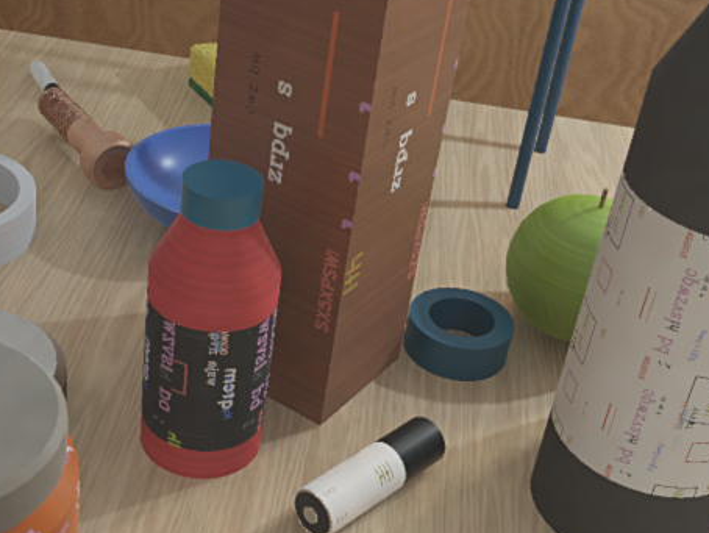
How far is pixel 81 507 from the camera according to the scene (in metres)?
0.45

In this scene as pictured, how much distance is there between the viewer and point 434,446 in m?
0.48

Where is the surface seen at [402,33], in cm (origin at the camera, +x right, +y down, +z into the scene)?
(1.7, -8.4, 42.2)

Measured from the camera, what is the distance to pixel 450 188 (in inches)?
27.89

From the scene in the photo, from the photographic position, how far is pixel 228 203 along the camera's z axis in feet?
1.35

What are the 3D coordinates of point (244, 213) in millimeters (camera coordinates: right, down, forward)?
(-40, -19, 418)

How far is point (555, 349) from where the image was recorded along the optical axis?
58.1cm

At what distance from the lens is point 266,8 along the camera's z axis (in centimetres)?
43.3

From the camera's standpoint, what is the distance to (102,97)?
29.46 inches

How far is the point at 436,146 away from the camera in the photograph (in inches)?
19.32

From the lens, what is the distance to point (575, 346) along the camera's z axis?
449 mm

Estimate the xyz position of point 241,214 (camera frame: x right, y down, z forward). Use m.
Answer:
(-0.041, -0.019, 0.417)
